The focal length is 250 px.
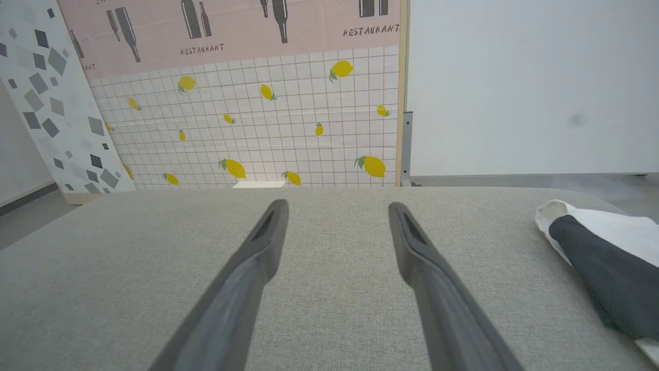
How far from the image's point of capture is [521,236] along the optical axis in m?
0.314

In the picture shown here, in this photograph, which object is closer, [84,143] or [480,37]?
[480,37]

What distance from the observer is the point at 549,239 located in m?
0.298

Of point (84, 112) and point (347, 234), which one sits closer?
point (347, 234)

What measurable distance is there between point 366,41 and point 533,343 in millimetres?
829

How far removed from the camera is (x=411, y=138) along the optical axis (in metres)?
1.050

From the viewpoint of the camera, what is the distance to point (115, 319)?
0.815 feet

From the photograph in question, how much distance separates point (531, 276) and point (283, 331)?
25.2 centimetres

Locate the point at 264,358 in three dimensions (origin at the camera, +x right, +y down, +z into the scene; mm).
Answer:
(-53, 143, 204)

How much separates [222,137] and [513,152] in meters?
1.188

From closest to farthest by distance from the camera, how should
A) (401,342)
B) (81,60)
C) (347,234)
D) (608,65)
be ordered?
1. (401,342)
2. (347,234)
3. (608,65)
4. (81,60)

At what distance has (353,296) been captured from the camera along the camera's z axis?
0.246 metres

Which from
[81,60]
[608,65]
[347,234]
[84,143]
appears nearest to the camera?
[347,234]

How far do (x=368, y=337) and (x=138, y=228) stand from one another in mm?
401

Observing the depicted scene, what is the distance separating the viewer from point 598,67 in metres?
0.844

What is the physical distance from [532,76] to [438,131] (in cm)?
36.7

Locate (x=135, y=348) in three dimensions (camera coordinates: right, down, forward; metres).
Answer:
(-0.177, 0.149, 0.221)

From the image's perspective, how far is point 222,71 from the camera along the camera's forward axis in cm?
90.2

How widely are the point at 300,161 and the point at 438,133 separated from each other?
1.896ft

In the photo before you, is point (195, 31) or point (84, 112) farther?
point (84, 112)

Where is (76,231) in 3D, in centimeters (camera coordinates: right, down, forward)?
(-44.6, 8.3, 42.7)

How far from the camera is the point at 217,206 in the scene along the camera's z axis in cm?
44.6

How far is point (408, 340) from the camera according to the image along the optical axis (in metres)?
0.204
